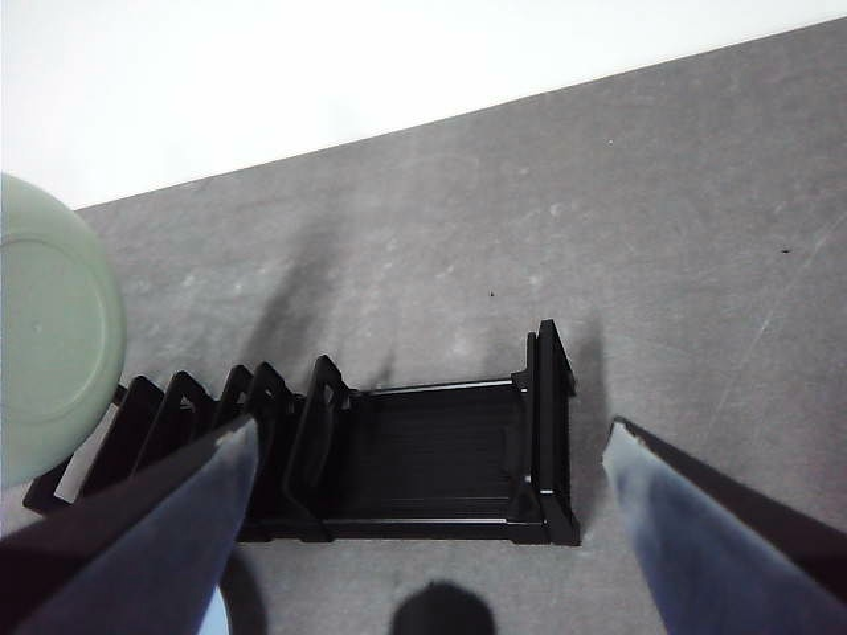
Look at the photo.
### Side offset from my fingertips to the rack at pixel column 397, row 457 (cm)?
It comes to 2.7cm left.

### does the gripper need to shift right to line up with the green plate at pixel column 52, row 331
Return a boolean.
False

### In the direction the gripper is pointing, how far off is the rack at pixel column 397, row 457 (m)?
Around 0.263m forward.

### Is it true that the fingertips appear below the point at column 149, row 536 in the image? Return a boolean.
False.

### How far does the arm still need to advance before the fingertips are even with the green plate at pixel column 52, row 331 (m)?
0.213m forward.

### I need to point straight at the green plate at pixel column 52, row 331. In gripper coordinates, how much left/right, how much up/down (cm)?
It's 22.5cm left and 6.5cm down.

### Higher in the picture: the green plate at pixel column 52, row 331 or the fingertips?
The green plate at pixel column 52, row 331 is higher in the picture.

